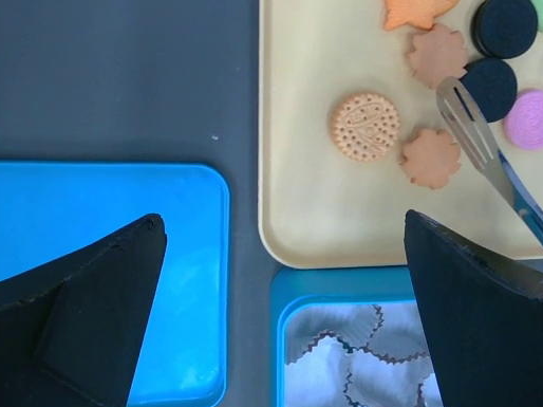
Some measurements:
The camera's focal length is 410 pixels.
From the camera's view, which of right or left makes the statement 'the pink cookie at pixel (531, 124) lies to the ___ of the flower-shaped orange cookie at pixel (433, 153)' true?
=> right
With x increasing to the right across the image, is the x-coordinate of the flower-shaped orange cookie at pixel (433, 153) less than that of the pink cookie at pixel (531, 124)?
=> yes
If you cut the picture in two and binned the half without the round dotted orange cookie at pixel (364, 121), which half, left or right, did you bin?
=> left
